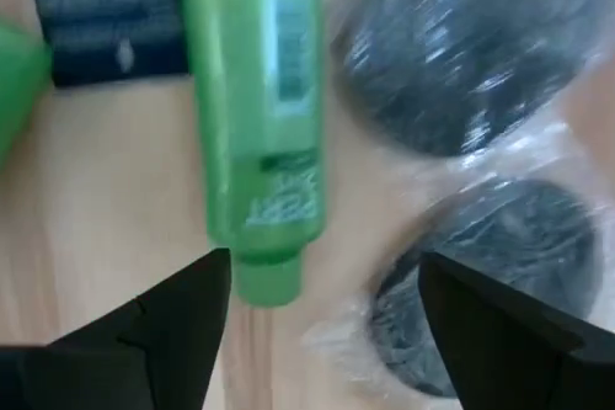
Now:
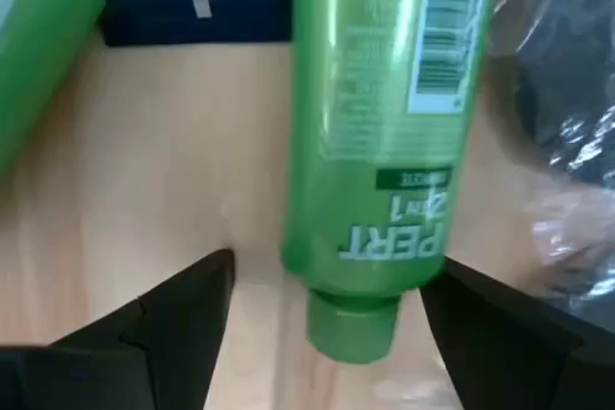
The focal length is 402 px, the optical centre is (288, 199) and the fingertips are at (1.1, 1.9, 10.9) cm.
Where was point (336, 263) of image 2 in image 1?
[244, 229]
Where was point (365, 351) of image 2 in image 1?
[281, 295]
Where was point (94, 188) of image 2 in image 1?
[55, 201]
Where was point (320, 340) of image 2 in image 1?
[246, 292]
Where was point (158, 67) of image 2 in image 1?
[96, 106]
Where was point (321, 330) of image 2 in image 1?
[245, 285]
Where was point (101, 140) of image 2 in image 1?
[58, 164]
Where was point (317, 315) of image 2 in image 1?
[240, 273]
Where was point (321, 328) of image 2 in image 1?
[245, 283]
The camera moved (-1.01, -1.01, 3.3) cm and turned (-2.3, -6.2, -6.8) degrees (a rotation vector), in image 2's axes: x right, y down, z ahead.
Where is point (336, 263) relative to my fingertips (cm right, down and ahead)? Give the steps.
Same point in image 1: (244, 229)
Lens distortion: small
With the camera's turn undone = (244, 229) rotated by (2.3, 6.2, 6.8) degrees = (285, 210)
Disparity in y = 210 − 263 = -53 px
Pixels from centre = 210 − 199 = 11 px
Depth = (focal length × move down − pixels from centre × move ahead) / disparity = (402 × (-1.01) − 11 × 3.3) / (-53) = (-406.02 − 36.3) / (-53) = -442.32 / (-53) = 8.3 cm
Right of the camera = (x − centre x) × depth / focal length = (336 − 288) × 8.3 / 402 = 1.0 cm
Down from the camera = (y − centre y) × depth / focal length = (263 − 199) × 8.3 / 402 = 1.3 cm
From the fingertips = (right, down, depth) − fingertips = (1.0, 1.3, 8.3) − (1.1, 1.9, 10.9) = (-0.1, -0.6, -2.6) cm
Between the fingers? maybe
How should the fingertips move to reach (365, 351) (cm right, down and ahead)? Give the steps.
Same point in image 1: (281, 295)
Lens distortion: small
With the camera's turn undone = (281, 295) rotated by (2.3, 6.2, 6.8) degrees = (314, 279)
Disparity in y = 279 − 351 = -72 px
Pixels from centre = 279 − 199 = 80 px
Depth = (focal length × move down − pixels from centre × move ahead) / disparity = (402 × (-1.01) − 80 × 3.3) / (-72) = (-406.02 − 264) / (-72) = -670.02 / (-72) = 9.3 cm
Right of the camera = (x − centre x) × depth / focal length = (365 − 288) × 9.3 / 402 = 1.8 cm
Down from the camera = (y − centre y) × depth / focal length = (351 − 199) × 9.3 / 402 = 3.5 cm
From the fingertips = (right, down, depth) − fingertips = (1.8, 3.5, 9.3) − (1.1, 1.9, 10.9) = (0.7, 1.6, -1.6) cm
Between the fingers? maybe
